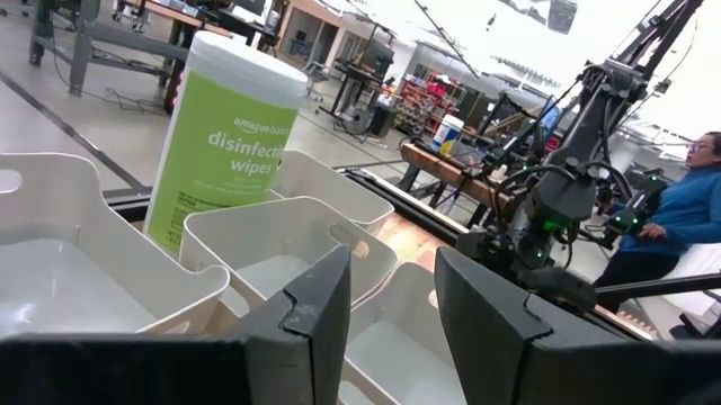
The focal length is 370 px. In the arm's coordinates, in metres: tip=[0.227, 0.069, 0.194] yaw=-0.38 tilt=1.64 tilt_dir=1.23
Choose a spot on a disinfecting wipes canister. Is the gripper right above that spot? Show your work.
Disinfecting wipes canister: pixel (231, 134)
Going straight down, the gripper lands: below the picture
Error right in the picture: about -0.121 m
Error up in the picture: about 0.213 m
Picture right, in the arm's axes = (cos(yaw), sin(yaw)) = (cos(-0.38), sin(-0.38)) = (0.929, -0.371)
Picture up, in the arm's axes = (-sin(yaw), cos(yaw)) = (0.371, 0.929)
Move = error right * picture right + error up * picture up = -0.121 * (0.929, -0.371) + 0.213 * (0.371, 0.929) = (-0.033, 0.243) m
Target = tip + move = (0.227, 0.069) + (-0.033, 0.243) = (0.194, 0.312) m
Distance to move = sqrt((-0.033)^2 + 0.243^2) = 0.245 m
Lined up (within 0.02 m)? 0.245 >= 0.02, so no
